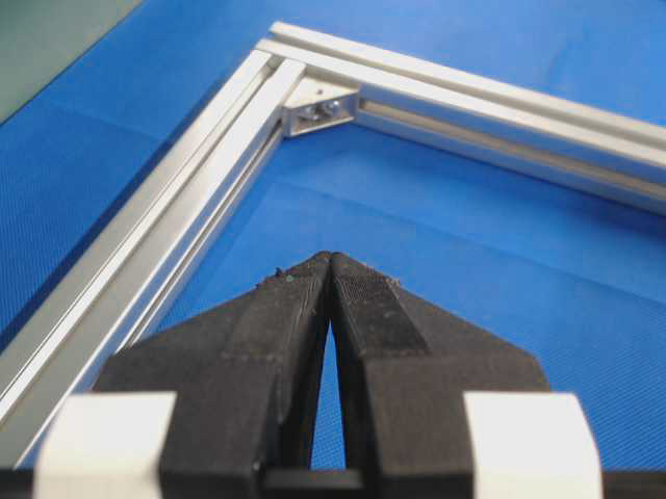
From the viewpoint of this photo, the surface at (x=606, y=130) is 32.6 centimeters away.
Between the surface at (x=472, y=192) and the surface at (x=606, y=130), the distance is 7.2 centimeters.
Between the surface at (x=285, y=98) and the surface at (x=219, y=240), the distance is 8.3 centimeters.
Relative to the camera, the surface at (x=285, y=98) is deeper than the surface at (x=447, y=421) by 26.3 centimeters.
The surface at (x=163, y=139) sits 34.0 centimeters from the camera.
Taking depth into account, the surface at (x=447, y=421) and the surface at (x=65, y=210) are 27.3 centimeters apart.
